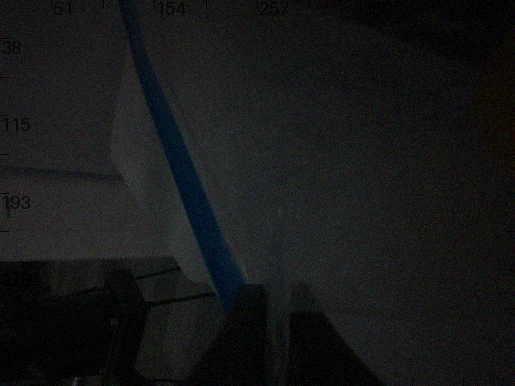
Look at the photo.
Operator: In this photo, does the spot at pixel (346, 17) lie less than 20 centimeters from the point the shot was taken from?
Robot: no
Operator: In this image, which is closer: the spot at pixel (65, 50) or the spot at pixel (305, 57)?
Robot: the spot at pixel (305, 57)
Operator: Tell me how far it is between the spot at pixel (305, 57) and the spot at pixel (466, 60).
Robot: 12.7 centimeters
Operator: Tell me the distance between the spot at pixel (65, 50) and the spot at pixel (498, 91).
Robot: 69.1 centimeters
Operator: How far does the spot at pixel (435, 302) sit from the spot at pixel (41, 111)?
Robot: 85.1 centimeters
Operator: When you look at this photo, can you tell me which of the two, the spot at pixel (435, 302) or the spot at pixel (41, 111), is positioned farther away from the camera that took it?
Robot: the spot at pixel (41, 111)
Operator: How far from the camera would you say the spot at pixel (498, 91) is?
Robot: 26.5 centimeters
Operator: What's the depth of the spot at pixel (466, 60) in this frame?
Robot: 28.1 centimeters
